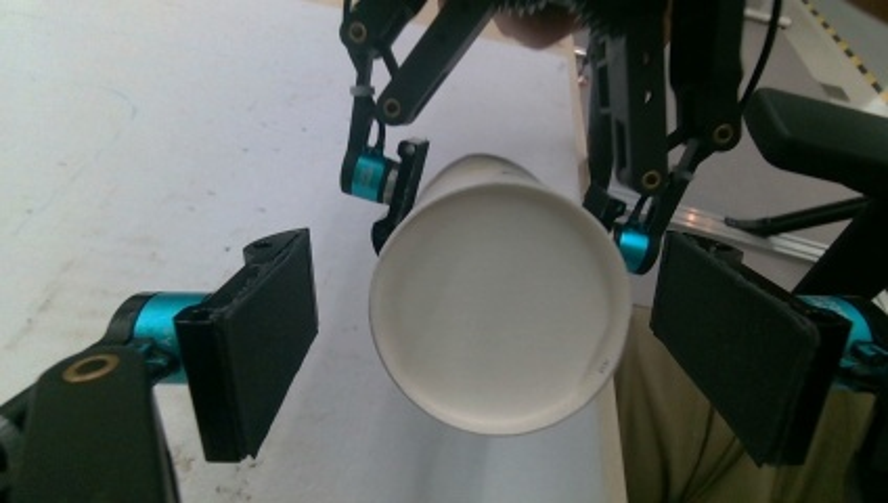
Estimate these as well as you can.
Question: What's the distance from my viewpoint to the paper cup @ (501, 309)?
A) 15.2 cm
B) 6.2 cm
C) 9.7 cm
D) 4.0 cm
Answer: C

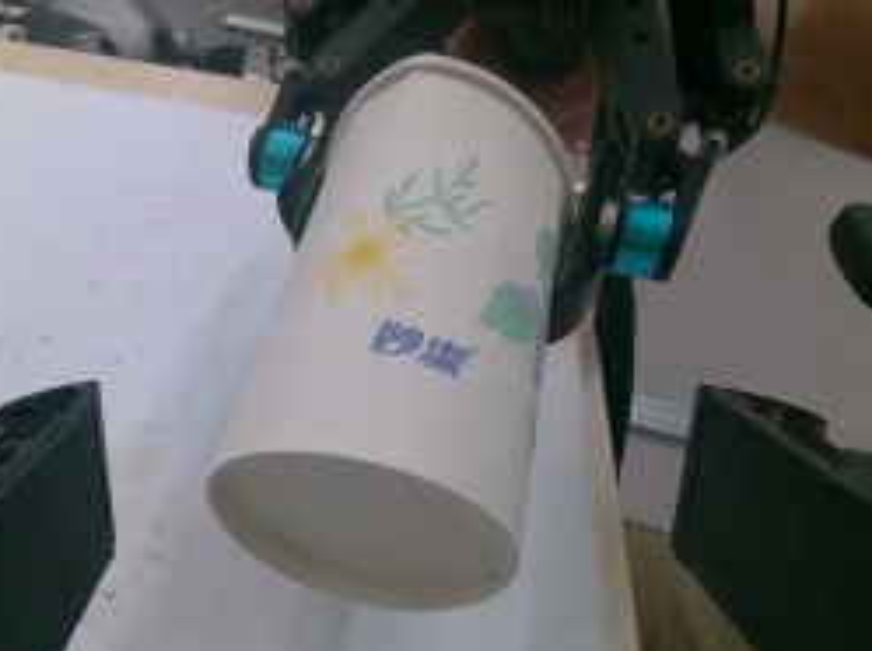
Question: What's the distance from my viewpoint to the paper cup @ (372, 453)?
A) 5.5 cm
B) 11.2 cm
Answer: B

